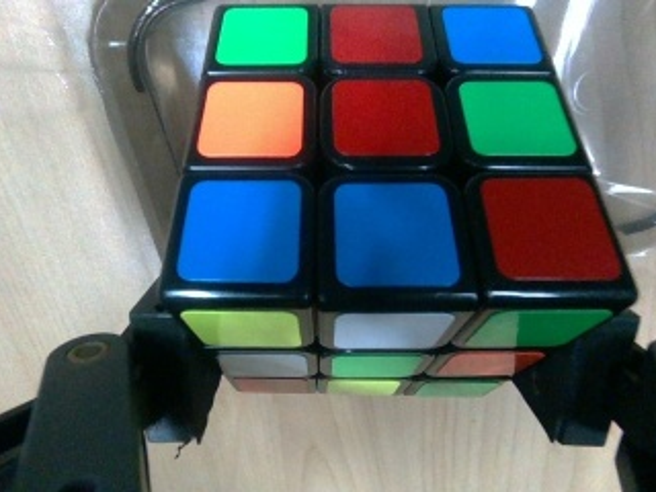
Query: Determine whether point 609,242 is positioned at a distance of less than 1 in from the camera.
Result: no
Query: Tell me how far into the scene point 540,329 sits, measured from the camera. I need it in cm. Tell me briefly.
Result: The distance from the camera to point 540,329 is 6.6 cm.
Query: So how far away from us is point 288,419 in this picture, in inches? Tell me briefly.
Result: Point 288,419 appears at a camera distance of 7.1 in.
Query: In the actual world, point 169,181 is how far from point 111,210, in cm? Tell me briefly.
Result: The direct distance between point 169,181 and point 111,210 works out to 2.2 cm.
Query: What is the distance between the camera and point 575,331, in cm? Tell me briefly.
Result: Point 575,331 has a depth from the camera of 6.6 cm.
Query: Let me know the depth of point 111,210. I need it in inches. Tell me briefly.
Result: Along the camera's viewing axis, point 111,210 is 5.7 in out.
